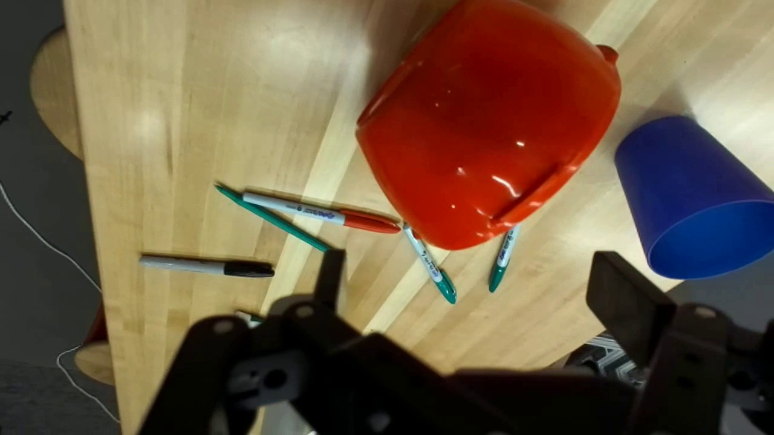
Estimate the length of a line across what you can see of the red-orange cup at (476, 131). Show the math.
Physical size ≈ 12.3 cm
Endpoints: (406, 220), (562, 24)
Size in pixels = √((562 − 406)² + (220 − 24)²) = 251 px
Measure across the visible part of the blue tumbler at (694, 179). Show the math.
Physical size ≈ 11.6 cm
Endpoints: (673, 115), (725, 273)
Size in pixels = √((725 − 673)² + (273 − 115)²) = 166 px
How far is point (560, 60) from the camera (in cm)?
19.3
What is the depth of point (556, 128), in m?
0.19
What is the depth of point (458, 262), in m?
0.46
